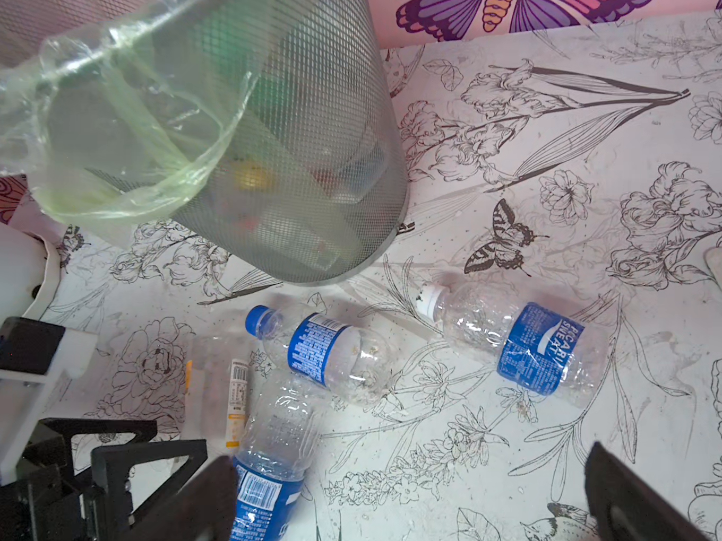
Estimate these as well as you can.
The spot at (400, 449) and the spot at (250, 43): which one is nearer to the camera?
=> the spot at (250, 43)
Does the spot at (132, 71) appear closer to the camera than the spot at (5, 533) in this picture?
=> yes
whether the spot at (197, 149) is farther from the viewer than the spot at (615, 531)
=> yes
How much distance separates the camera from the spot at (668, 369)?
=> 27.2 centimetres
What's the straight distance from the spot at (197, 149) over to the spot at (250, 43)?
=> 5.8 centimetres
distance from the spot at (5, 533) to the spot at (668, 369)?
=> 47.5 centimetres
